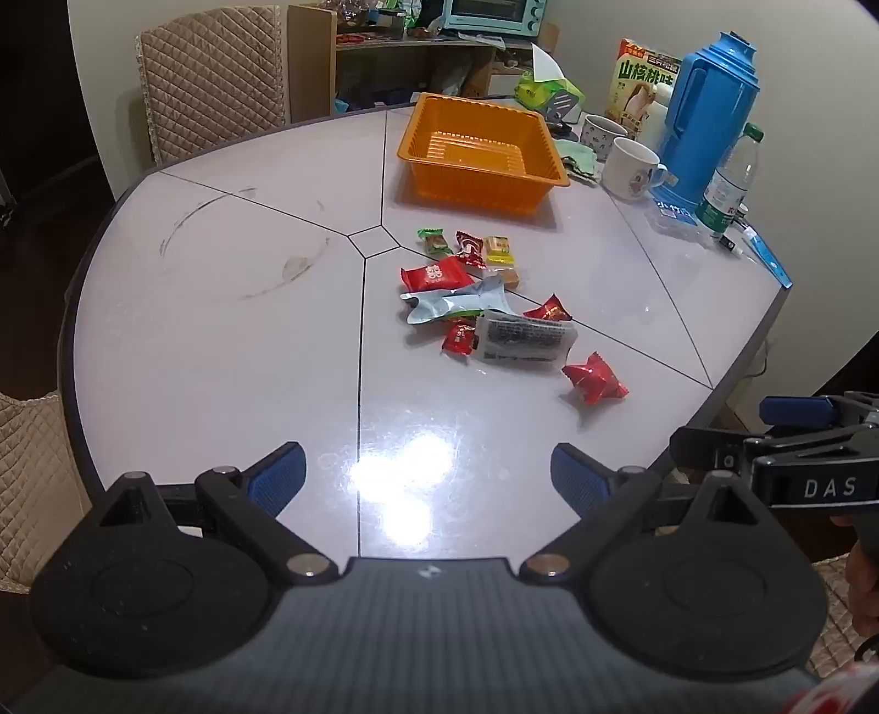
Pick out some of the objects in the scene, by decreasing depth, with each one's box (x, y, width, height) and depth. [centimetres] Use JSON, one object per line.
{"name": "beige quilted chair", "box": [136, 5, 150, 160], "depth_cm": 86.7}
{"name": "green tissue pack", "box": [514, 71, 71, 46], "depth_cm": 67.8}
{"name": "white mug", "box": [580, 114, 47, 47], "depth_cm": 63.1}
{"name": "yellow snack bag", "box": [605, 38, 76, 99], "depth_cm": 61.5}
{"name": "orange plastic basket", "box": [398, 93, 172, 120], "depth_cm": 61.4}
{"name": "white mug", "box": [602, 137, 67, 63], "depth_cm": 54.0}
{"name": "clear plastic bottle", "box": [696, 122, 68, 112], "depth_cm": 45.8}
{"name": "yellow snack bag", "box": [485, 236, 29, 29], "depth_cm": 45.0}
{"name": "blue thermos", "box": [652, 32, 107, 179], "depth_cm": 43.0}
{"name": "red candy wrapper", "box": [455, 231, 31, 38], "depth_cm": 42.6}
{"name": "red candy wrapper", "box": [401, 256, 73, 37], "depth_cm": 39.3}
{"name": "red candy wrapper", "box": [522, 294, 50, 27], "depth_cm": 39.2}
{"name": "silver snack packet", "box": [400, 274, 115, 50], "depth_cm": 38.1}
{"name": "red candy wrapper", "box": [442, 320, 33, 35], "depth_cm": 35.8}
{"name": "silver snack packet", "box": [474, 310, 104, 56], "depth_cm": 34.8}
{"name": "red candy wrapper", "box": [562, 352, 66, 53], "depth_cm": 32.5}

